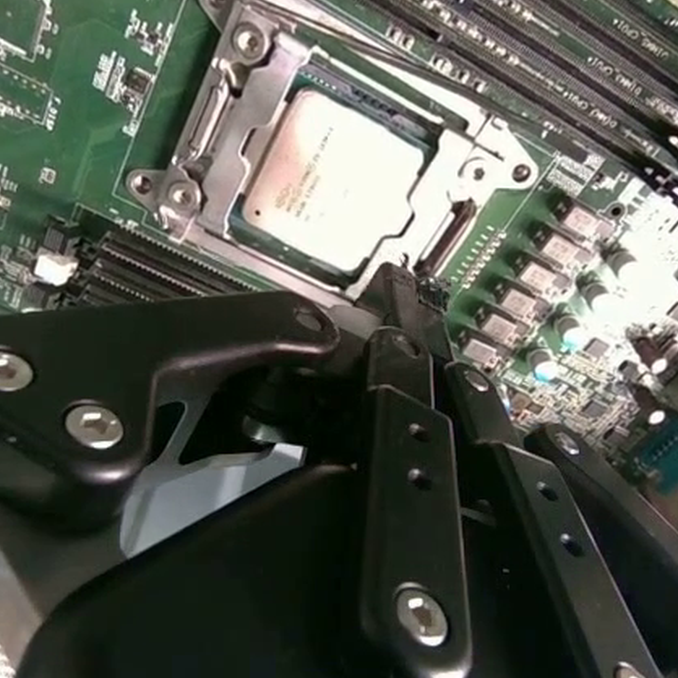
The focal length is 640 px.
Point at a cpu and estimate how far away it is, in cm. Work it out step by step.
Position in the image: (330, 179)
Edges: (269, 150), (405, 226)
Size in the image = √((405 − 269)² + (226 − 150)²) = 156 px
Physical size ≈ 4.4 cm
Depth = focal length × physical size ÷ size in the image = 640 × 4.4 ÷ 156 = 18.1 cm
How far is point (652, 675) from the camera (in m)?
0.067
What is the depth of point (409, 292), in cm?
15.0
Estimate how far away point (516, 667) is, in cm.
7.0
